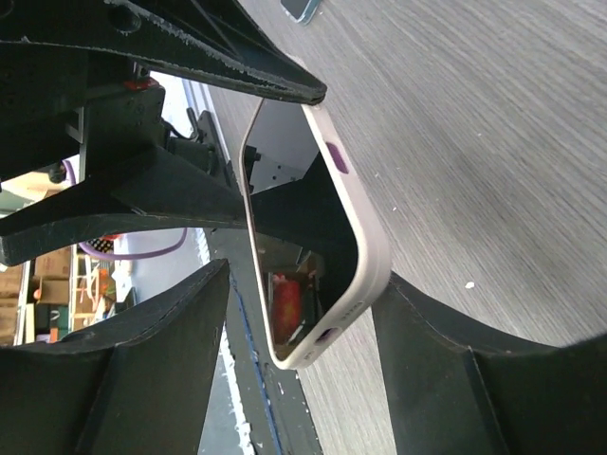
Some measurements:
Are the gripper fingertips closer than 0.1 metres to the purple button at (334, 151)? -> yes
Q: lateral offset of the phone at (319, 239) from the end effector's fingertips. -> right: 0.008 metres
